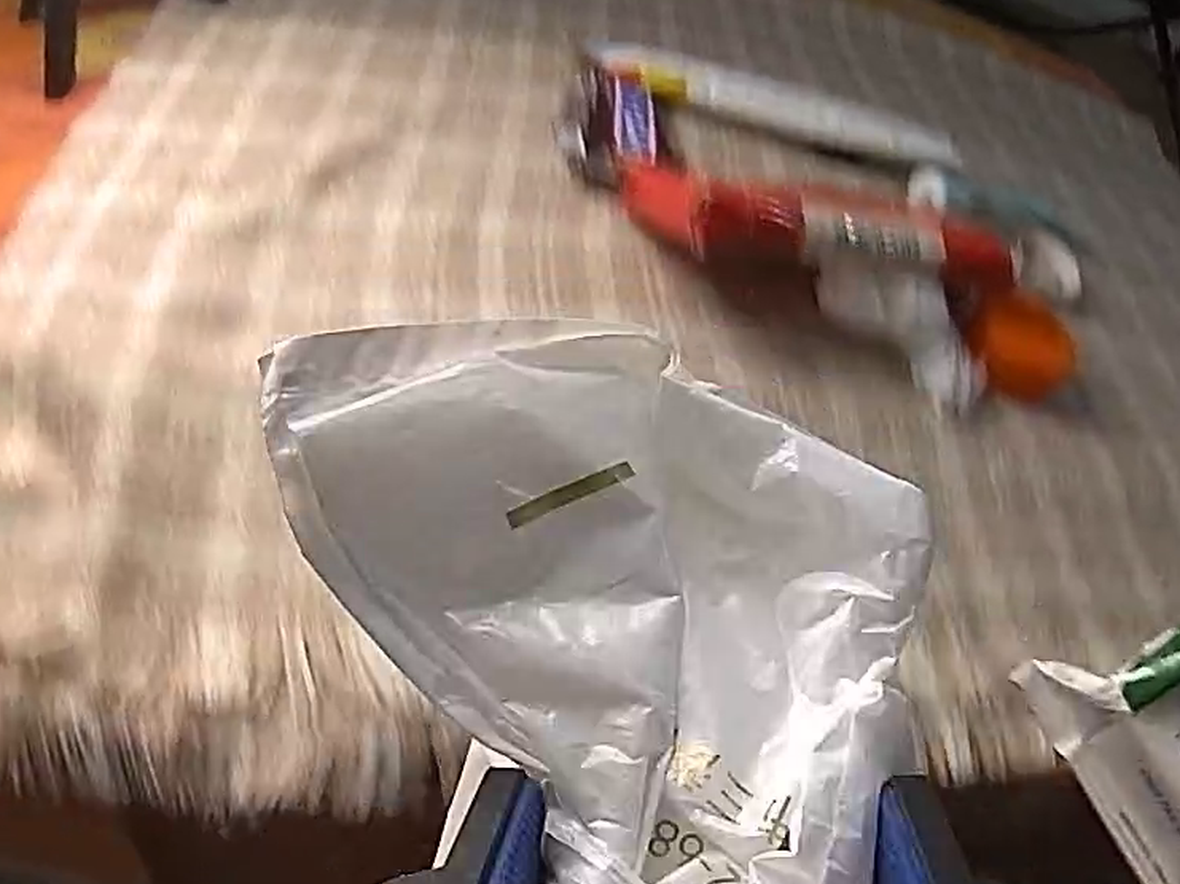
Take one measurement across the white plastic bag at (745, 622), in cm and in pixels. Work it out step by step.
Actual size: about 6.9 cm
Edges: (463, 727), (929, 555)
Apparent size = sqrt((929 - 463)^2 + (727 - 555)^2) = 497 px
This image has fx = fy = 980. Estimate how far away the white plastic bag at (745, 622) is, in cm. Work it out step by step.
Depth = focal length * actual size / apparent size = 980 * 6.9 / 497 = 13.6 cm
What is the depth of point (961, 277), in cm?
35.1
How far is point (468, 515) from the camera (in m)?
0.127
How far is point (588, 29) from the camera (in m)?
0.463
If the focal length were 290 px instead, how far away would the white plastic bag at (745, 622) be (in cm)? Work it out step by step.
Depth = focal length * actual size / apparent size = 290 * 6.9 / 497 = 4.0 cm
